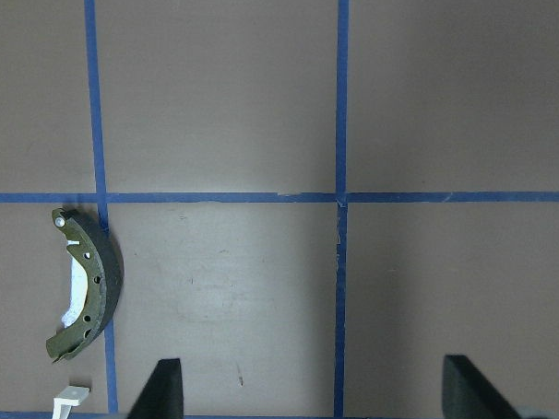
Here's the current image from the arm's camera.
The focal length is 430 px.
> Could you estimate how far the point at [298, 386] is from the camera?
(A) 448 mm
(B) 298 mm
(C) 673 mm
(A)
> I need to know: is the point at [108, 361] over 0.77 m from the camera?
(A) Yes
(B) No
(B)
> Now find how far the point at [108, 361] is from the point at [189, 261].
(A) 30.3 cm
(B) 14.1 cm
(B)
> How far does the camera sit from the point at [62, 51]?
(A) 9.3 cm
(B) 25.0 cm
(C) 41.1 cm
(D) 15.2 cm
(C)
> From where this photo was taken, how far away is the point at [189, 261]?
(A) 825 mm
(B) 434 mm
(B)
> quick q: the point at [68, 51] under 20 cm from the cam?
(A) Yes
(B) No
(B)
